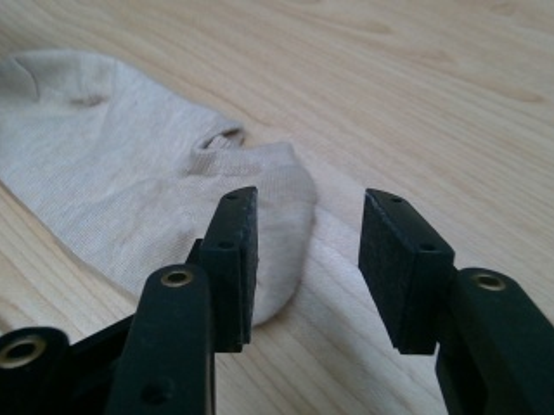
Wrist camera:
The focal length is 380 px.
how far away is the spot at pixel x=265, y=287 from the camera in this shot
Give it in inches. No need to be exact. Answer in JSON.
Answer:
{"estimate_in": 5}
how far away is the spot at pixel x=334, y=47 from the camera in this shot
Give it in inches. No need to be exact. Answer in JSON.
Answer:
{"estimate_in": 8}
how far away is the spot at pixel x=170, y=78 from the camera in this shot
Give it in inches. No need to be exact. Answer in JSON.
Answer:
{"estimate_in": 8}
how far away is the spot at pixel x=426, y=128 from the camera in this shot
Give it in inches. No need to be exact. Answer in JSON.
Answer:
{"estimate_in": 7}
